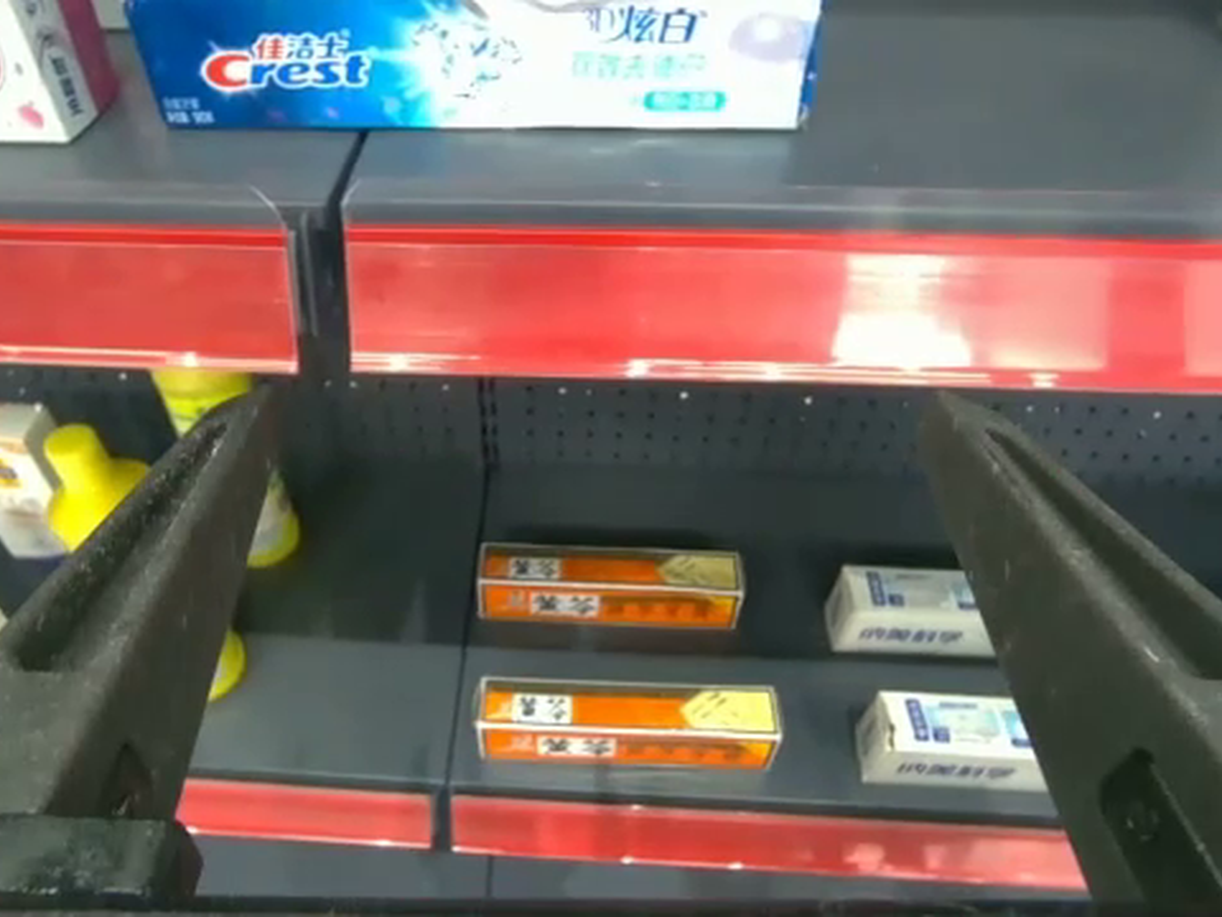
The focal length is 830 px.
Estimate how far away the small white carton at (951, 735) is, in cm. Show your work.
Actual span: about 5.7 cm
Endpoints: (949, 784), (954, 695)
Apparent span = sqrt((954 - 949)^2 + (784 - 695)^2) = 89 px
Depth = focal length * actual span / apparent span = 830 * 5.7 / 89 = 53.2 cm
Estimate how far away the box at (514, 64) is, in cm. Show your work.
Actual span: about 19.9 cm
Endpoints: (146, 64), (810, 64)
Apparent span = 810 - 146 = 664 px
Depth = focal length * actual span / apparent span = 830 * 19.9 / 664 = 24.9 cm
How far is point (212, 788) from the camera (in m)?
0.533
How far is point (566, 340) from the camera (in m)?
0.232
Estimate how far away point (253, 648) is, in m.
0.594
